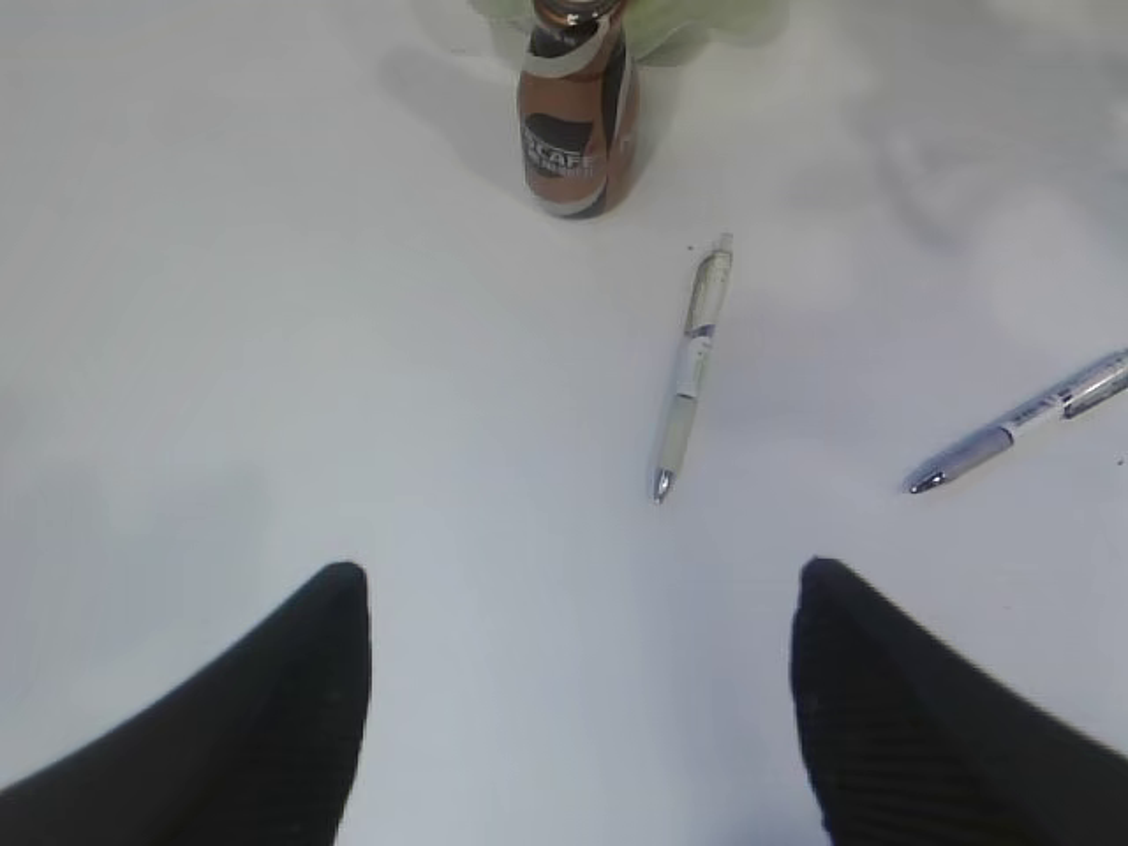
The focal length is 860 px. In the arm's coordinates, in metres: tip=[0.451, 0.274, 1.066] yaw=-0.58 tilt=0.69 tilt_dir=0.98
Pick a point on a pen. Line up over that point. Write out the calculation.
Pen: pixel (711, 282)
Going straight down, the gripper lands at: (565, 662)
Offset right in the picture ≈ 0.073 m
Offset up in the picture ≈ 0.186 m
Picture right, in the arm's axes = (cos(yaw), sin(yaw)) = (cos(-0.58), sin(-0.58)) = (0.836, -0.548)
Picture up, in the arm's axes = (-sin(yaw), cos(yaw)) = (0.548, 0.836)
Move = offset right · picture right + offset up · picture up = 0.073 · (0.836, -0.548) + 0.186 · (0.548, 0.836) = (0.163, 0.115) m
Goal = tip + move = (0.451, 0.274) + (0.163, 0.115) = (0.614, 0.389) m
Length of the move = √(0.163² + 0.115²) = 0.199 m
Lined up already (within 0.02 m)? 0.199 ≥ 0.02, so no
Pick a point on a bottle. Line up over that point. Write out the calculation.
Bottle: pixel (577, 92)
Going straight down, the gripper lands at: (565, 662)
Offset right in the picture ≈ 0.003 m
Offset up in the picture ≈ 0.229 m
Picture right, in the arm's axes = (cos(yaw), sin(yaw)) = (cos(-0.58), sin(-0.58)) = (0.836, -0.548)
Picture up, in the arm's axes = (-sin(yaw), cos(yaw)) = (0.548, 0.836)
Move = offset right · picture right + offset up · picture up = 0.003 · (0.836, -0.548) + 0.229 · (0.548, 0.836) = (0.128, 0.190) m
Goal = tip + move = (0.451, 0.274) + (0.128, 0.190) = (0.579, 0.464) m
Length of the move = √(0.128² + 0.190²) = 0.229 m
Lined up already (within 0.02 m)? 0.229 ≥ 0.02, so no
